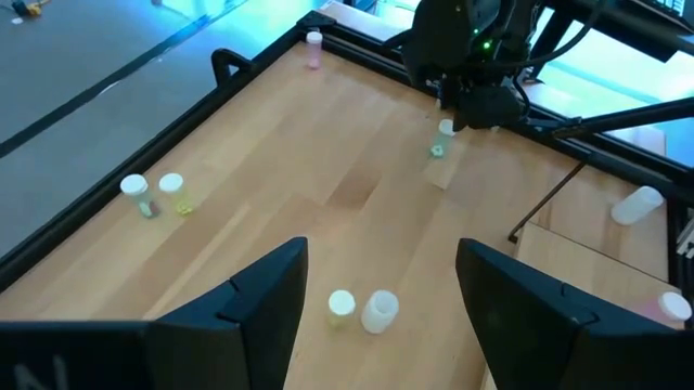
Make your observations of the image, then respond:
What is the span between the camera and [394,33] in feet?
2.43

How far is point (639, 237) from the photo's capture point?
0.53 meters

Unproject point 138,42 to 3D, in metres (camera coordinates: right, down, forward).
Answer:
(-1.229, -0.901, 2.012)

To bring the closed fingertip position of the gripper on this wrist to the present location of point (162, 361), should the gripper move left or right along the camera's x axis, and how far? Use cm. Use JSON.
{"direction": "left", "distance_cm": 3.1}

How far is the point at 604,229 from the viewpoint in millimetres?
529

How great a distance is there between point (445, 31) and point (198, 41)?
216.4 cm

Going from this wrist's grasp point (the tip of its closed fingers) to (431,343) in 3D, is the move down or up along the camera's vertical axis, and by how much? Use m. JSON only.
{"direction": "down", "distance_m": 0.151}

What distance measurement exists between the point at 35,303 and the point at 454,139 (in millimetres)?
608

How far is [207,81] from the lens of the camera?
189.3cm

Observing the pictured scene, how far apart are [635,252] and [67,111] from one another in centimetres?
219.7

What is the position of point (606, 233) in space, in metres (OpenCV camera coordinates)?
(0.387, 0.053, 0.524)

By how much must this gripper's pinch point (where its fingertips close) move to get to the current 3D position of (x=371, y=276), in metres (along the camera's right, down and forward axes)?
(0.017, 0.081, 0.335)

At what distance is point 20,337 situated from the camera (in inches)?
1.36

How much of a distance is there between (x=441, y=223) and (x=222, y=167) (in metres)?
0.33

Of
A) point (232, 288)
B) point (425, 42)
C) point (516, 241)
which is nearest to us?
point (232, 288)

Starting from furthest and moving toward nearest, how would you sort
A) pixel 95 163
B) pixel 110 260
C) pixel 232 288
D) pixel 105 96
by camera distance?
pixel 105 96, pixel 95 163, pixel 110 260, pixel 232 288

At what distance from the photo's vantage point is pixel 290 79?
2.091ft

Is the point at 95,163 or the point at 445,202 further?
the point at 95,163

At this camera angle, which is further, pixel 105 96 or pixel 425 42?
pixel 105 96

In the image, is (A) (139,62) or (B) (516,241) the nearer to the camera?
(B) (516,241)

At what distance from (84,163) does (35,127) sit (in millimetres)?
340

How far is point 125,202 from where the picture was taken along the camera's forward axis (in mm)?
463

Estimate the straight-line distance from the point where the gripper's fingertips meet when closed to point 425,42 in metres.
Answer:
0.30

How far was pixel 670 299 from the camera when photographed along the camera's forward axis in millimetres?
352

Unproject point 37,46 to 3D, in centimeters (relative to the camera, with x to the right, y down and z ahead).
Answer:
(-171.6, -83.5, 190.6)

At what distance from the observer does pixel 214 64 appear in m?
0.62

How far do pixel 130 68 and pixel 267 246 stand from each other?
195.6 centimetres
